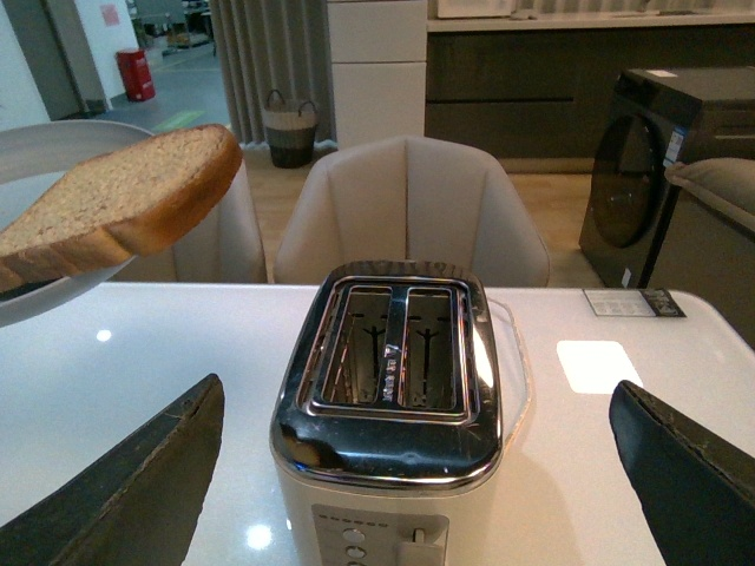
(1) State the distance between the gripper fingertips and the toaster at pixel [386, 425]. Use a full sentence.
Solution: The gap from the gripper tips to the toaster at pixel [386, 425] is around 0.203 m.
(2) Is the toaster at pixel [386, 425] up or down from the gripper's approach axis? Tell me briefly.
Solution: It's down in the gripper's frame.
